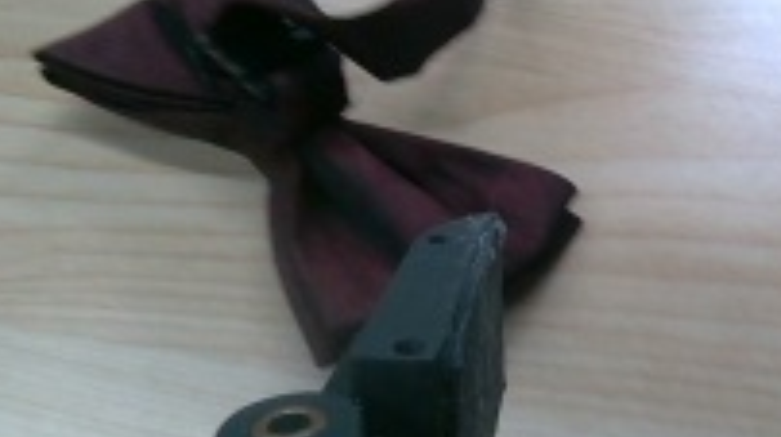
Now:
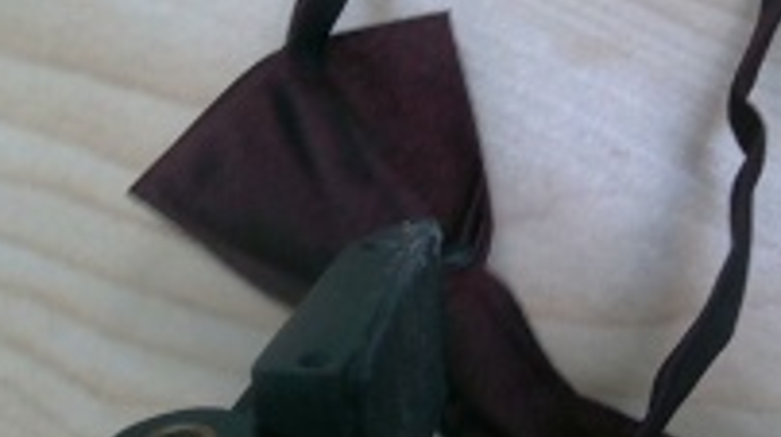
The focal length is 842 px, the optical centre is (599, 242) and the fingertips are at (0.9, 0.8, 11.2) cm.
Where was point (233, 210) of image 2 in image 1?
[119, 72]
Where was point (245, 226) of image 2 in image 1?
[127, 80]
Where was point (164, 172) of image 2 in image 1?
[66, 45]
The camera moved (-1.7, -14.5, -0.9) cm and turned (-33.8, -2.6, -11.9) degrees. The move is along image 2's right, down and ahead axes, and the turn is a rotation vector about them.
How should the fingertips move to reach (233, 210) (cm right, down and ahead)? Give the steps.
Same point in image 1: (119, 72)
Lens distortion: small
Corrected for the turn = (119, 72) rotated by (33.8, 2.6, 11.9) degrees = (101, -743)
Shift in y = -743 − 210 = -953 px
Pixels from centre = -743 − 242 = -985 px
Depth = (focal length × move down − pixels from centre × move ahead) ÷ shift = (842 × (-14.5) − (-985) × (-0.9)) ÷ (-953) = (-12209 − 886.5) ÷ (-953) = -13095.5 ÷ (-953) = 13.7 cm
Right of the camera = (x − centre x) × depth ÷ focal length = (233 − 599) × 13.7 ÷ 842 = -6.0 cm
Down from the camera = (y − centre y) × depth ÷ focal length = (210 − 242) × 13.7 ÷ 842 = -0.5 cm
Offset = (right, down, depth) − fingertips = (-6.0, -0.5, 13.7) − (0.9, 0.8, 11.2) = (-6.9, -1.3, 2.5) cm
Would the fingertips close on that exact spot? no
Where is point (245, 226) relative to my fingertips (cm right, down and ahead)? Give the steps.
Same point in image 1: (127, 80)
Lens distortion: small
Corrected for the turn = (127, 80) rotated by (33.8, 2.6, 11.9) degrees = (114, -724)
Shift in y = -724 − 226 = -950 px
Pixels from centre = -724 − 242 = -966 px
Depth = (focal length × move down − pixels from centre × move ahead) ÷ shift = (842 × (-14.5) − (-966) × (-0.9)) ÷ (-950) = (-12209 − 869.4) ÷ (-950) = -13078.4 ÷ (-950) = 13.8 cm
Right of the camera = (x − centre x) × depth ÷ focal length = (245 − 599) × 13.8 ÷ 842 = -5.8 cm
Down from the camera = (y − centre y) × depth ÷ focal length = (226 − 242) × 13.8 ÷ 842 = -0.3 cm
Offset = (right, down, depth) − fingertips = (-5.8, -0.3, 13.8) − (0.9, 0.8, 11.2) = (-6.7, -1.1, 2.6) cm
Would the fingertips close on that exact spot? no
